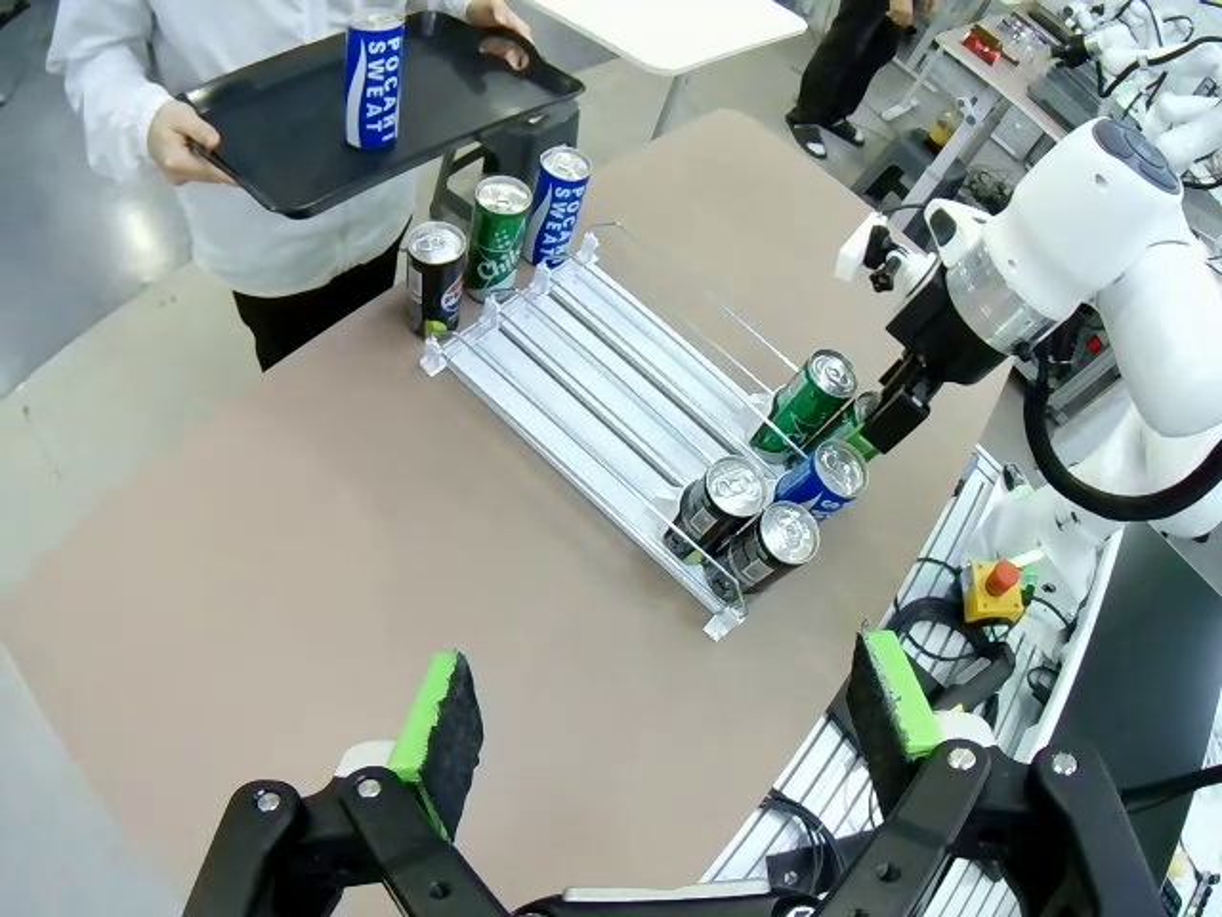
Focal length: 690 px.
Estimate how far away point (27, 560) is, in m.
1.150
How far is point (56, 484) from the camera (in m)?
1.246
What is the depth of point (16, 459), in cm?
123.2
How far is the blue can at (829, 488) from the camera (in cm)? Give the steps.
Physical size ≈ 4.9 cm
Opposite edges: (804, 460), (845, 506)
Size in pixels = √((845 − 804)² + (506 − 460)²) = 62 px
Distance = focal length × physical size ÷ size in pixels = 690 × 4.9 ÷ 62 = 54.5 cm
